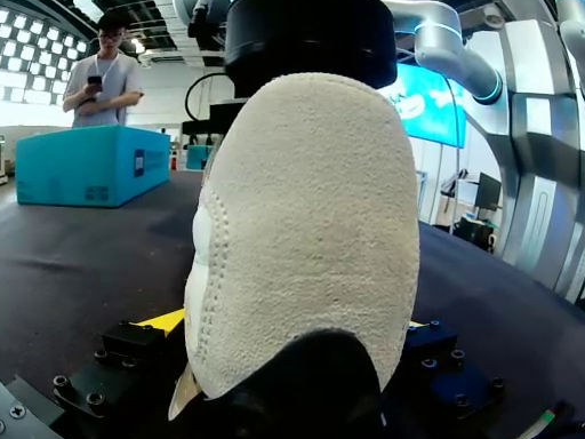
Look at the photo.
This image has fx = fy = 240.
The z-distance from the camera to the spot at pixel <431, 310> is 0.17 m.
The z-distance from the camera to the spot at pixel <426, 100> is 1.58 m.
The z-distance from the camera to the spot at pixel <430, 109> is 1.58 m.
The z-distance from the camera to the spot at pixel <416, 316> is 0.17 m.
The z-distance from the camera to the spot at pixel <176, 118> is 5.51 m.
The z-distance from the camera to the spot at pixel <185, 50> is 4.41 m.
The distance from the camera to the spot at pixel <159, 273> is 0.18 m.
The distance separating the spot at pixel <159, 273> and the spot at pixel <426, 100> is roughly 2.11 m.
